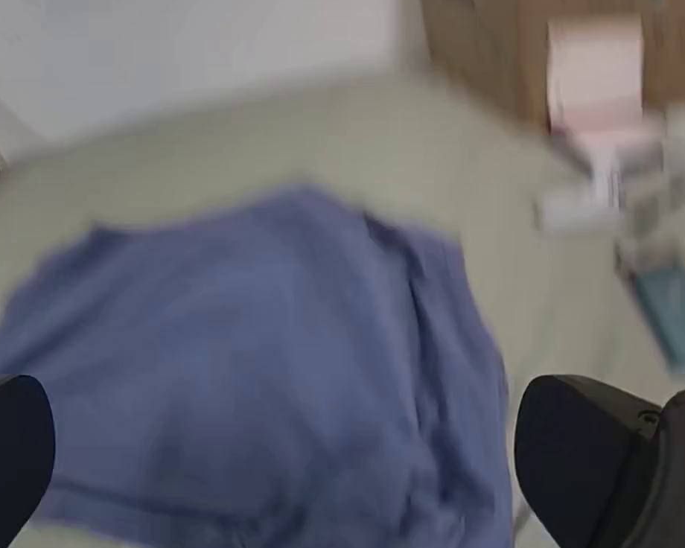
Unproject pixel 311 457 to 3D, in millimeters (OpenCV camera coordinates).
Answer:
(-20, 143, 312)

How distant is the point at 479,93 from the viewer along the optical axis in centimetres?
81.4

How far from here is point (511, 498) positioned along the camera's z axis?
25.9 cm

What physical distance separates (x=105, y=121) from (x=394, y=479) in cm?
129.8

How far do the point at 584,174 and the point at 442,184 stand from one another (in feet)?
0.698

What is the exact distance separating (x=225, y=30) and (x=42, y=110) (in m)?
0.689

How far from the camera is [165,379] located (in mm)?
378

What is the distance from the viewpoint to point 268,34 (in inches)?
40.43

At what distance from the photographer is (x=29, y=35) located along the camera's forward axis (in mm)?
896

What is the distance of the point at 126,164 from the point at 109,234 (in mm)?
361

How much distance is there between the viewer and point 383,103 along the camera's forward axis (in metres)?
0.843

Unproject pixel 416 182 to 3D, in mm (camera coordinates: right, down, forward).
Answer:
(107, -126, 588)

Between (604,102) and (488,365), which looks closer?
(488,365)

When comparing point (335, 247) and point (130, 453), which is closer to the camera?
point (130, 453)

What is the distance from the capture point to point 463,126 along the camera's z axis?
70.2cm

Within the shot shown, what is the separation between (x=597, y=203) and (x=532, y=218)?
0.084 m

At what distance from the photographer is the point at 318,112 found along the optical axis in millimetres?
864

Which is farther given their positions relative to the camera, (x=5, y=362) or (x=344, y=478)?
(x=5, y=362)

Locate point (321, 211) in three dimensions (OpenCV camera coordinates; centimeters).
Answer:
(-2.6, -7.8, 52.4)

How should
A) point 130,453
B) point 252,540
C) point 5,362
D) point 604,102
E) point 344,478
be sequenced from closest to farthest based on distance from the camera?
1. point 252,540
2. point 344,478
3. point 130,453
4. point 5,362
5. point 604,102

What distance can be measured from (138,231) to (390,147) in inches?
16.97

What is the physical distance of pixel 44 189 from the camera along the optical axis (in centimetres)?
82.8

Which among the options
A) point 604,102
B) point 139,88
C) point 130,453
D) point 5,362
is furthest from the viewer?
point 139,88
